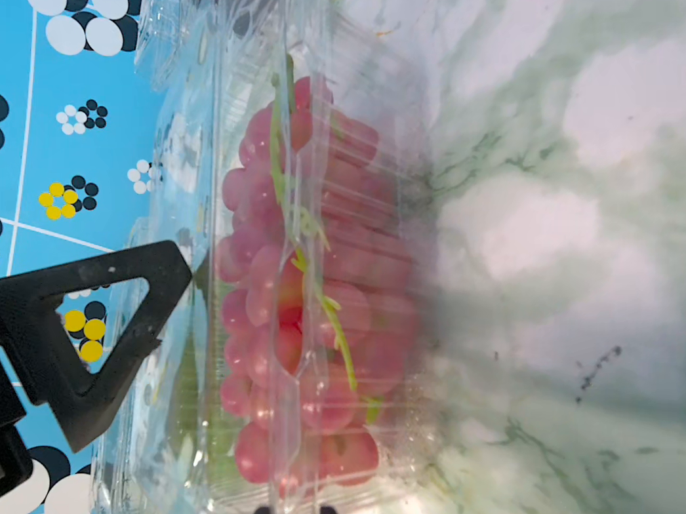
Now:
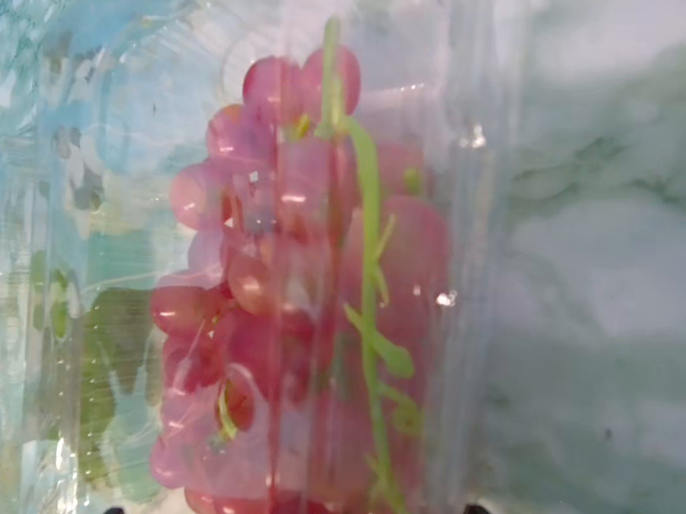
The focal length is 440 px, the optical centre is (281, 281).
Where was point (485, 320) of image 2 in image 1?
[426, 281]
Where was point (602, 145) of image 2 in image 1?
[487, 139]
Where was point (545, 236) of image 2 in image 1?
[457, 212]
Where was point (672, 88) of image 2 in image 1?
[525, 89]
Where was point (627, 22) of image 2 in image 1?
[499, 50]
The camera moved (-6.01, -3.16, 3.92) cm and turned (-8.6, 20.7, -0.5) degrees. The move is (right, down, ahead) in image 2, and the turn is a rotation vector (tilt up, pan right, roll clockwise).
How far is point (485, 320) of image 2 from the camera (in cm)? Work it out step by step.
Match in image 1: (426, 281)
Lens distortion: small
Corrected for the turn = (426, 281) rotated by (8.6, -20.7, 0.5) degrees = (263, 216)
Disparity in x = 263 − 485 = -222 px
Pixels from centre = 263 − 281 = -18 px
Depth = (focal length × move right − pixels from centre × move ahead) ÷ disparity = (440 × (-6.01) − (-18) × 3.92) ÷ (-222) = (-2644.4 − (-70.56)) ÷ (-222) = -2573.84 ÷ (-222) = 11.6 cm
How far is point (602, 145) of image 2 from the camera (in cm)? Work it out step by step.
Match in image 1: (487, 139)
Lens distortion: small, but non-square pixels can throw off triangulation
Depth by eye ≈ 10.0 cm
